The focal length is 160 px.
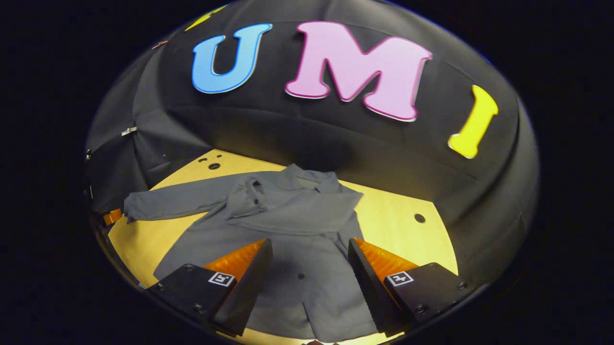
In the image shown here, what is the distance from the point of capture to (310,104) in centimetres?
38.0

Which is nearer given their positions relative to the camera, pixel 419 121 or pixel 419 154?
pixel 419 121

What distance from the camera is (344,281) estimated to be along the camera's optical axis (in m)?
0.249

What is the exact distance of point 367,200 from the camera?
52.2 centimetres

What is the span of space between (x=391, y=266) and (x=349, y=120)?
0.404 meters

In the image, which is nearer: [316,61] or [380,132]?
[316,61]

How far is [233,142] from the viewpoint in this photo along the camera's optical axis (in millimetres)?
599

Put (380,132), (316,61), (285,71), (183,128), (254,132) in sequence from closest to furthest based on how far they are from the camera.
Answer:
(316,61)
(285,71)
(380,132)
(254,132)
(183,128)

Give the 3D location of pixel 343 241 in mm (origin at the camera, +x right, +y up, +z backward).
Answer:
(86, -180, -338)

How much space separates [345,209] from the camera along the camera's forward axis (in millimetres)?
436

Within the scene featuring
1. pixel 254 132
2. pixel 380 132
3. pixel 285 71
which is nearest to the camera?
pixel 285 71

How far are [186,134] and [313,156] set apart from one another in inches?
27.53

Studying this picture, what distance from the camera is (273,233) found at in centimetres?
34.9

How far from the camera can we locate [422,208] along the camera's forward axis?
503 millimetres

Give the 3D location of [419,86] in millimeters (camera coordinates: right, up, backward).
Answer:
(286, 264, -248)

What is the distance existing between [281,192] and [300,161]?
6.82 inches

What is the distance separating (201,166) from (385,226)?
0.762 metres

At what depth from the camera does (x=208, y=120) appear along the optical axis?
51.2 centimetres

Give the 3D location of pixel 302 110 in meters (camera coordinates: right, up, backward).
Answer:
(-0.014, 0.213, -0.401)

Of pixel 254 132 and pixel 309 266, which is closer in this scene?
pixel 309 266

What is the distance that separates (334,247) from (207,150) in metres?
0.772

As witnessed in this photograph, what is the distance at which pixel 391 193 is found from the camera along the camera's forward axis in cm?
57.7

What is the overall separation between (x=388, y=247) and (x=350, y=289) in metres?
0.181
